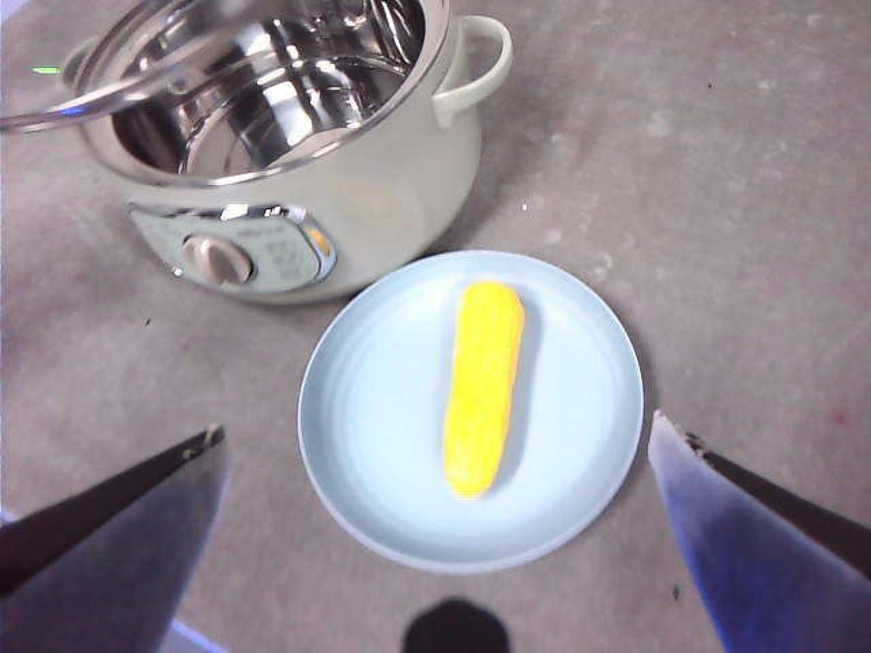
Check the distance from my fingertips to the corn. Reply in plain English. roughly 20.6 cm
Tell me the sideways offset of the plate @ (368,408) relative to the end effector. Reply in plain English. Approximately 4.8 cm left.
What's the sideways correction so the jaws line up with the steamer? Reply in plain English. Roughly 3.7 cm left.
Suppose you drive the end effector forward by 60 cm. Would you still come up short of the steamer? No.
